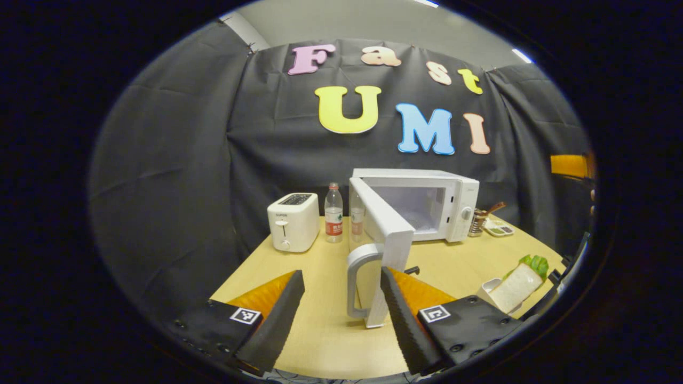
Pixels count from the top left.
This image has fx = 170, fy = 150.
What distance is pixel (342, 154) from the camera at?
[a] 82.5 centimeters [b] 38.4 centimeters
a
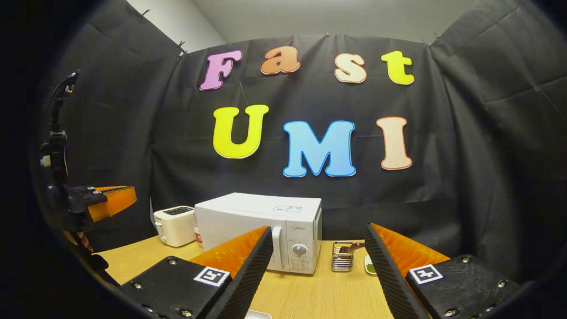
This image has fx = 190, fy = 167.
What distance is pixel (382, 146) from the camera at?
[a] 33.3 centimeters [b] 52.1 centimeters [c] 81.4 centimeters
c
